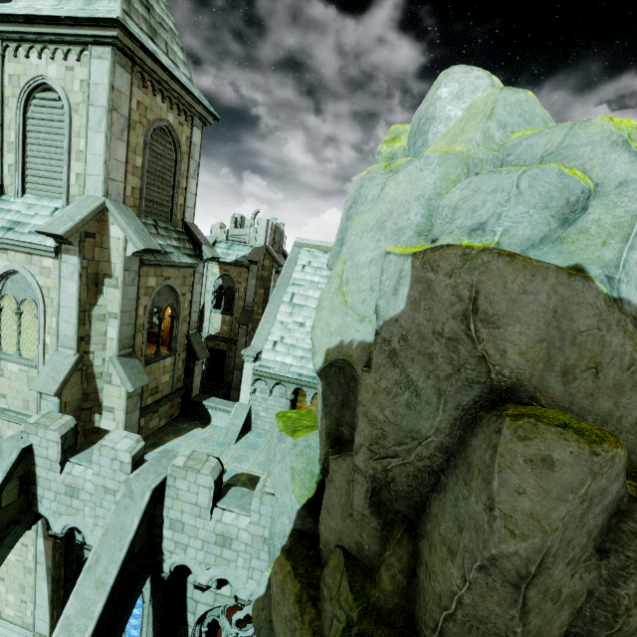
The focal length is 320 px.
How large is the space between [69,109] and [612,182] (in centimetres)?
1381

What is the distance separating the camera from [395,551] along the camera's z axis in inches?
179

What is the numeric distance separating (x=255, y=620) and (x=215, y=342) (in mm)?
20324

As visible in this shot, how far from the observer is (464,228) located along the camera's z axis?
4.36 metres

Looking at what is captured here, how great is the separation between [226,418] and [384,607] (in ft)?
39.3

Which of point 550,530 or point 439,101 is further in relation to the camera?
point 439,101

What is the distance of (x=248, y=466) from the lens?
491 inches

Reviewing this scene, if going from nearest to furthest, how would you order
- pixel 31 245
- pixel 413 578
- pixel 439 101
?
1. pixel 413 578
2. pixel 439 101
3. pixel 31 245

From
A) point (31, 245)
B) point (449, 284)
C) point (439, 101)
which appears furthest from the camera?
point (31, 245)

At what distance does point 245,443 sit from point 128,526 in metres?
6.16

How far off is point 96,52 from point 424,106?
9.89 m

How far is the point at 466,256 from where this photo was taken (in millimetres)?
3602

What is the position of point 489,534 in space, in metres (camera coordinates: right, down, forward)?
(1.60, 2.03, 2.99)

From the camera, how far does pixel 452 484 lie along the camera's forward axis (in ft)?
12.4

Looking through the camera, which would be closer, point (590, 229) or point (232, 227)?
point (590, 229)

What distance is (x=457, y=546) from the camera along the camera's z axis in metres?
3.42

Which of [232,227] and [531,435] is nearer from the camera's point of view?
[531,435]

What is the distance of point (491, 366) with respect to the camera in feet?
11.3

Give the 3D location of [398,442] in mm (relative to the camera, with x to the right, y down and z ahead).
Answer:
(1105, 1710, 4395)

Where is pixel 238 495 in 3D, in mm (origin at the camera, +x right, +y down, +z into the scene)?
(-2284, 5036, 9078)

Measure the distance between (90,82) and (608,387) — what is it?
14.4m

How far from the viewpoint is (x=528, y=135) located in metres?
4.78

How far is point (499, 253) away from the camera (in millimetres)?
3484
